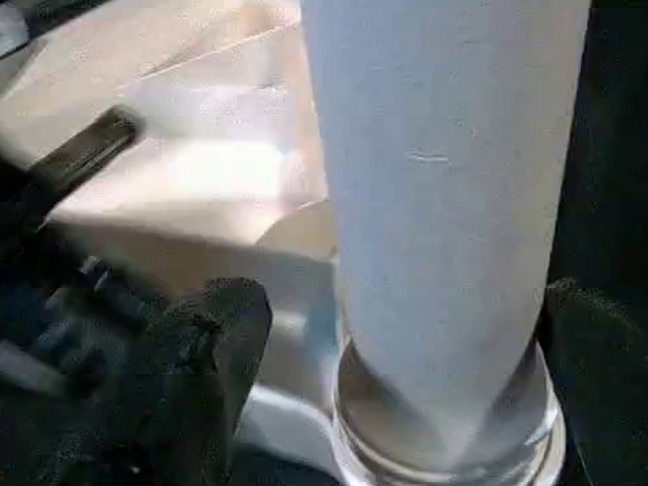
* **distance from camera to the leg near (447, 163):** 0.055 m
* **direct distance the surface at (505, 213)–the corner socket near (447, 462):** 0.046 m
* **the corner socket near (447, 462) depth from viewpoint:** 0.083 m
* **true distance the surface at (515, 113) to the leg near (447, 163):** 0.008 m
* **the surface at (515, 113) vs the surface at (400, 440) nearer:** The surface at (515, 113)
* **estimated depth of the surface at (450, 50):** 0.048 m
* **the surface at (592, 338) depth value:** 0.068 m
